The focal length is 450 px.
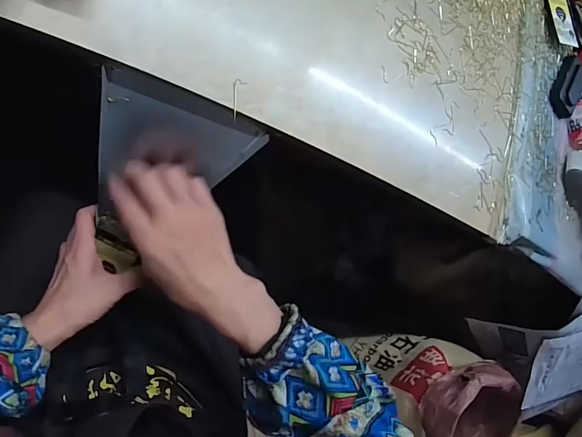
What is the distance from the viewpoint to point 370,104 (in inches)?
15.89

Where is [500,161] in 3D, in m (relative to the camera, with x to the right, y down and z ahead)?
(0.255, -0.064, 0.492)

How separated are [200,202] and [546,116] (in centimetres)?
50.2

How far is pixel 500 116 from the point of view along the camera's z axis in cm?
49.1

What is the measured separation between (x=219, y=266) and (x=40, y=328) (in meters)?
0.168

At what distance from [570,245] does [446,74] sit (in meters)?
0.349

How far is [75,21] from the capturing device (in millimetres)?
283

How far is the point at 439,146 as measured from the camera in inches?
17.55

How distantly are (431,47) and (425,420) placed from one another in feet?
1.856

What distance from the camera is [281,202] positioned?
1153 millimetres

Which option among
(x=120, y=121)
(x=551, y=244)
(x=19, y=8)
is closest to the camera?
(x=19, y=8)

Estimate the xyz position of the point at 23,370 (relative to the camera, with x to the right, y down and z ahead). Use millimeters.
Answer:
(-213, 129, 301)

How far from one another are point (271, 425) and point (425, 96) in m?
0.354

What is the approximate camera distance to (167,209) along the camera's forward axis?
0.347m

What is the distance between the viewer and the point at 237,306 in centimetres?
35.4

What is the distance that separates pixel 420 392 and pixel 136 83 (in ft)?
2.109

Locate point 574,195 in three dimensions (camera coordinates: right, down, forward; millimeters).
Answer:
(442, -28, 584)

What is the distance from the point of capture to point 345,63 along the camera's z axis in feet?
1.276

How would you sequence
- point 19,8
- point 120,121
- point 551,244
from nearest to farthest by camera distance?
point 19,8 < point 120,121 < point 551,244

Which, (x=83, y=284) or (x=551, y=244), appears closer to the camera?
(x=83, y=284)

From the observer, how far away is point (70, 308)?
35.0cm

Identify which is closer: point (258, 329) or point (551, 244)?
point (258, 329)

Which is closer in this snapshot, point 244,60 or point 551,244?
point 244,60
